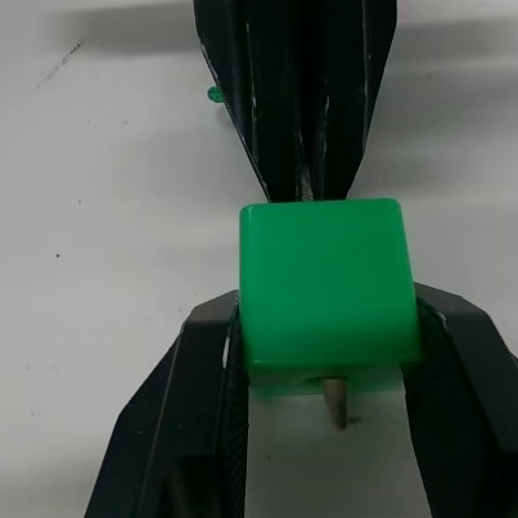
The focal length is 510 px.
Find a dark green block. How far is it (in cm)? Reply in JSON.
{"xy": [325, 282], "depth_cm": 8.0}
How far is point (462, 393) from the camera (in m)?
0.064
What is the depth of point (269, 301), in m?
0.079
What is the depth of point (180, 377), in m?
0.067
